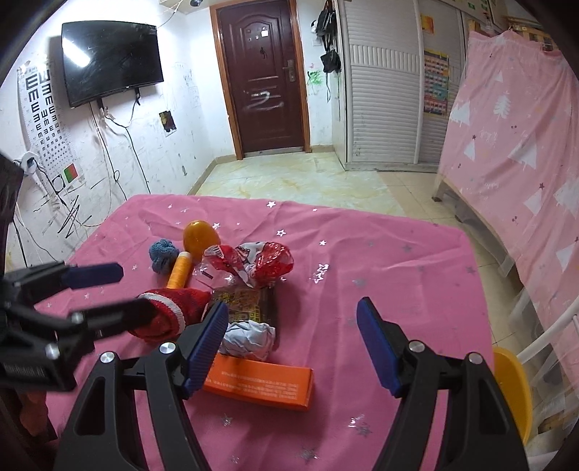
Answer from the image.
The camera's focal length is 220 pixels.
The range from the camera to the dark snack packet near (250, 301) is 0.161 m.
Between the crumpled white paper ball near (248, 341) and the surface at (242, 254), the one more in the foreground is the crumpled white paper ball near (248, 341).
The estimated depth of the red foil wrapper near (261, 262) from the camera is 0.162 m.
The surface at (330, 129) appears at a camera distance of 2.315 m.
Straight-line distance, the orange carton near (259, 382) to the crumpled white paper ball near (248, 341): 0.026 m.
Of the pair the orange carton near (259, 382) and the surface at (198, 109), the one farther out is the surface at (198, 109).
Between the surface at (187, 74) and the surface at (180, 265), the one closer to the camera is the surface at (180, 265).
